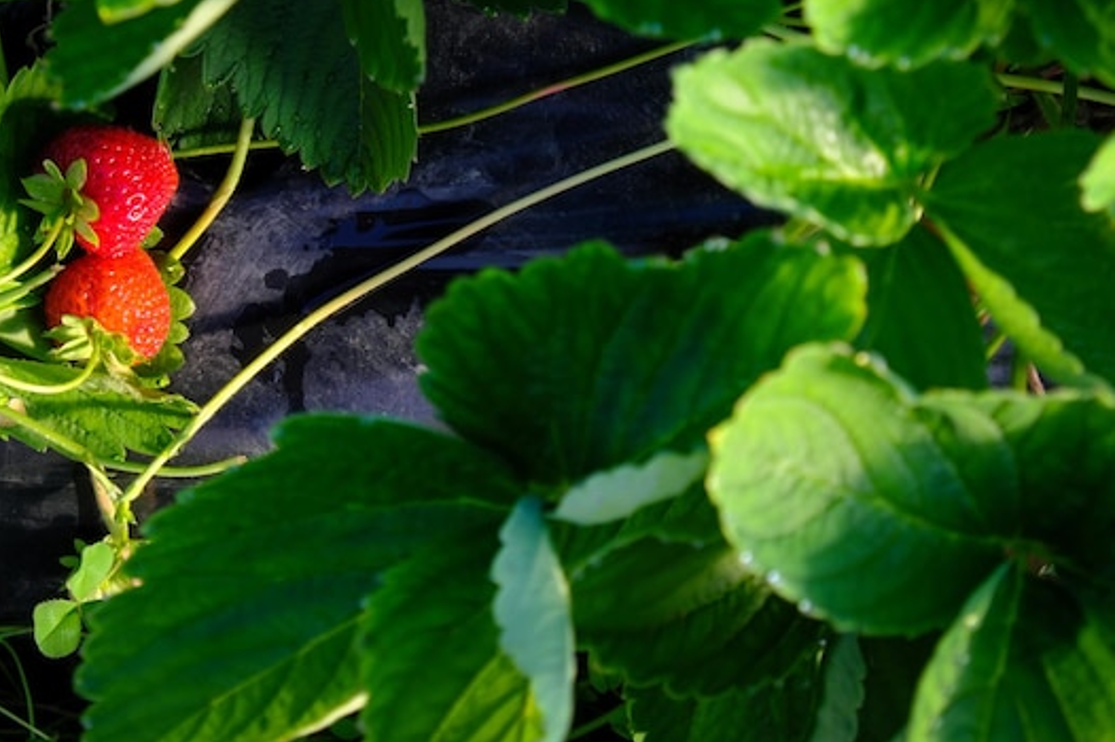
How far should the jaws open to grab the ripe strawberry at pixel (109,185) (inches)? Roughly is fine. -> Roughly 1in.
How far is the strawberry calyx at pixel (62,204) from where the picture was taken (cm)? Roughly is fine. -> Roughly 46cm.
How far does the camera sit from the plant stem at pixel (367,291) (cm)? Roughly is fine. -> Roughly 50cm.
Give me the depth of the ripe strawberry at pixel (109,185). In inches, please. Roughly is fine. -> Roughly 18in.
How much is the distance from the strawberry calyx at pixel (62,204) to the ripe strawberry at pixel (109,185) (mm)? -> Roughly 11mm.
